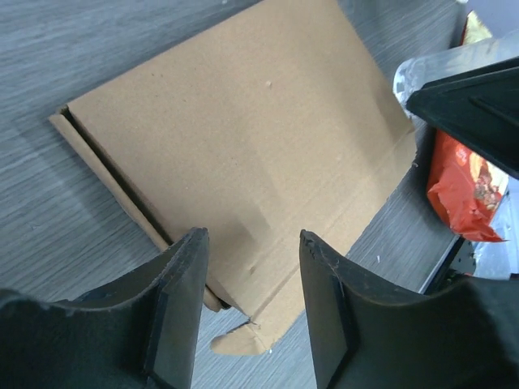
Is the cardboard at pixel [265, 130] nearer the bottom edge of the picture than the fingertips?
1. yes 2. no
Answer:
2.
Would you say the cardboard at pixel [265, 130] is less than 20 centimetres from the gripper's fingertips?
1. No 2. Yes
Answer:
2.
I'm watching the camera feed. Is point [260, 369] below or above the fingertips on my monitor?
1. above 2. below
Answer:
2.
